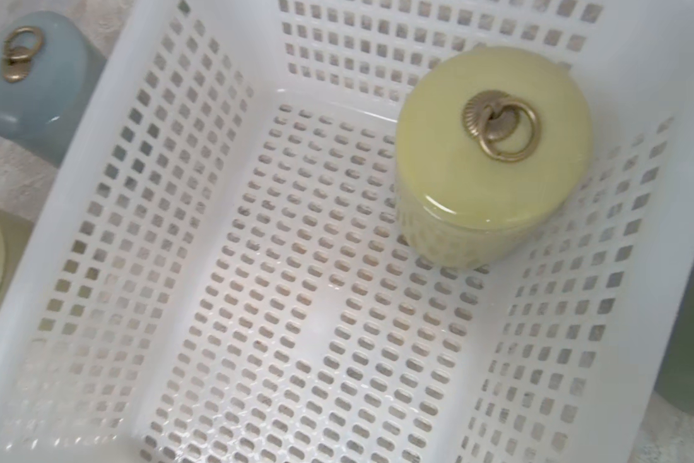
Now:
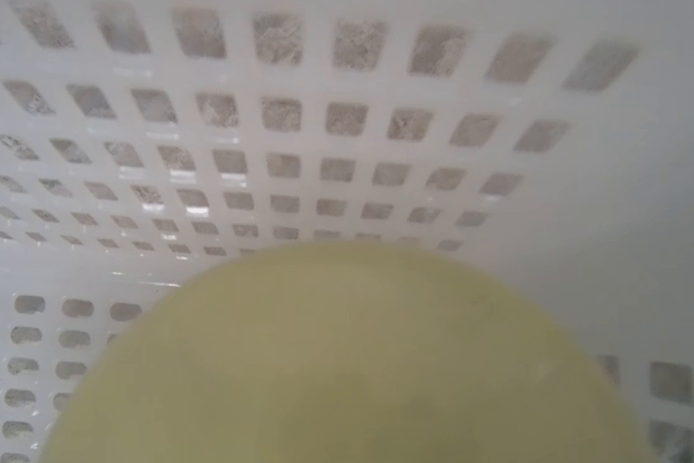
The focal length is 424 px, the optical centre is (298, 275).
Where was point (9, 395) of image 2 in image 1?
[308, 155]
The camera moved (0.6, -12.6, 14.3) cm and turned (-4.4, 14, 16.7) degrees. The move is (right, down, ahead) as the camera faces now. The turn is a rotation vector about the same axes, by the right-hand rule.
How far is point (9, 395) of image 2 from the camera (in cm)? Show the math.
Match in image 1: (308, 155)
Lens distortion: small, but non-square pixels can throw off triangulation
Estimated depth ≈ 14.1 cm
